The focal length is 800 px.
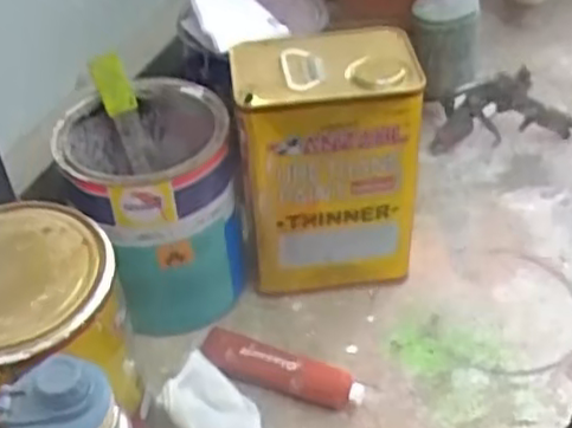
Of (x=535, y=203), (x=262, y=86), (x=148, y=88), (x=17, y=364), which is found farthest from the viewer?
(x=535, y=203)

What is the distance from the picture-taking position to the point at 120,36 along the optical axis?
1189 mm

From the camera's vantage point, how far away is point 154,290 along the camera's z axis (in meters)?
0.828

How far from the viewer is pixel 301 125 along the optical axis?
0.681m

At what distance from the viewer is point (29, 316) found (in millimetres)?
557

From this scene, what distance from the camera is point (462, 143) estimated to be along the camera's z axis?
98.5 cm

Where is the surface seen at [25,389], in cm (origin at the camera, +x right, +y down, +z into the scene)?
(-16.1, 10.9, 49.6)

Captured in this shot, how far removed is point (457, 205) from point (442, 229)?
0.039 m

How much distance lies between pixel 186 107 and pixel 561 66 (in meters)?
0.588

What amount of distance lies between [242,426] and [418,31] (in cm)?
50.3

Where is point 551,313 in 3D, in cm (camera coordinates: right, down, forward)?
(27.1, 10.2, 81.5)

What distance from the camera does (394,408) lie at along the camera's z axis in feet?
2.415

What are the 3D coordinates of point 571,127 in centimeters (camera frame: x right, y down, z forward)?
(35.6, -10.8, 99.3)

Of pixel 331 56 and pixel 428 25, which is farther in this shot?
pixel 428 25

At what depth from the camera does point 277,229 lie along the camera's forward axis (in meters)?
0.768

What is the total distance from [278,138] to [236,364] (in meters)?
0.222

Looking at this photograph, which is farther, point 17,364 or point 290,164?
point 290,164

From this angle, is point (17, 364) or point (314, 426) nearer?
point (17, 364)

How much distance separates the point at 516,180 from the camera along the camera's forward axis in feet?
3.260

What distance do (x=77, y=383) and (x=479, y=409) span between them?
402 mm

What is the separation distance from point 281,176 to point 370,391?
21.6 centimetres

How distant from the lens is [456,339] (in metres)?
0.790

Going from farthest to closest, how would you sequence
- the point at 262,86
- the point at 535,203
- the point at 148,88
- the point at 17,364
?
1. the point at 535,203
2. the point at 148,88
3. the point at 262,86
4. the point at 17,364
